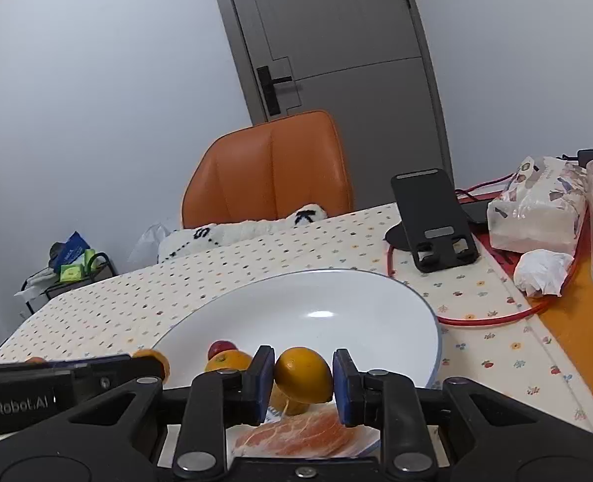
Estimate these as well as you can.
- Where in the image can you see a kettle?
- I can't find the kettle in this picture.
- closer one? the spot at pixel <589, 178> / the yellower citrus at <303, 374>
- The yellower citrus at <303, 374>, it seems.
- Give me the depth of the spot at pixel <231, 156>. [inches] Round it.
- It's 36 inches away.
